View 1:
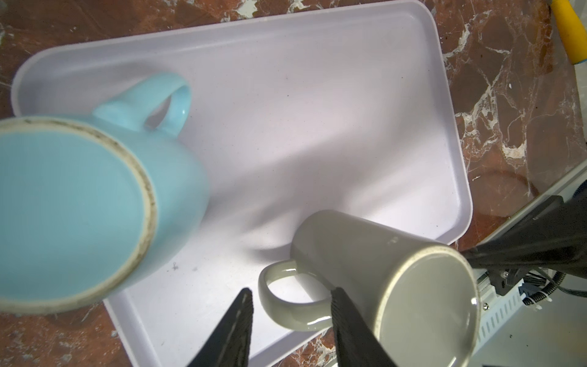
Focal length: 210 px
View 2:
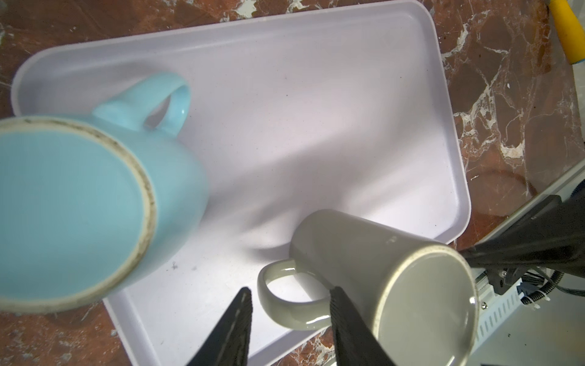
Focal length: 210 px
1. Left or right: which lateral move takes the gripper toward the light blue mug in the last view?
Left
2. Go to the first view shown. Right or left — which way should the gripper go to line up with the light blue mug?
Left
